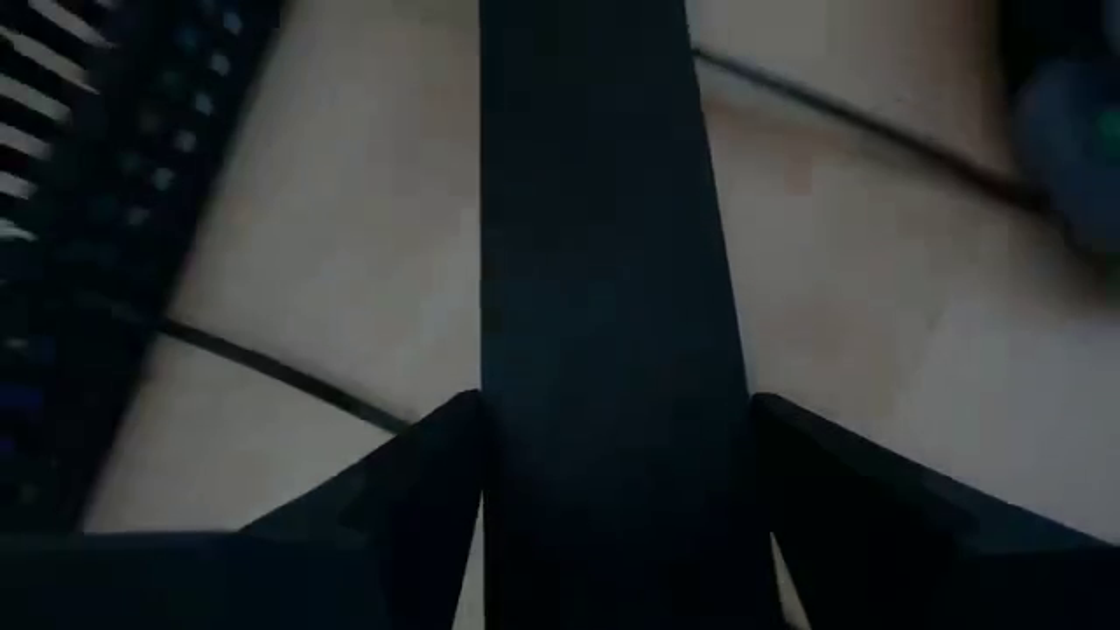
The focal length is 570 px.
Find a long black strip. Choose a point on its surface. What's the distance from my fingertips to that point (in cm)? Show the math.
Where the fingertips would meet: pixel (618, 413), depth ≈ 10.9 cm
Long black strip: pixel (627, 543), depth ≈ 9.3 cm
Forward = object depth − fingertip depth = 9.3 − 10.9 = -1.6 cm
Right of the fingertips ≈ 0.0 cm
Down from the fingertips ≈ 1.9 cm
Total distance = √(forward² + right² + down²) = √((-1.6)² + 0.0² + 1.9²) = 2.5 cm
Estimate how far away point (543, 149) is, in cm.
12.0
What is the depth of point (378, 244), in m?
0.19
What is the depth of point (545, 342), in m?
0.11
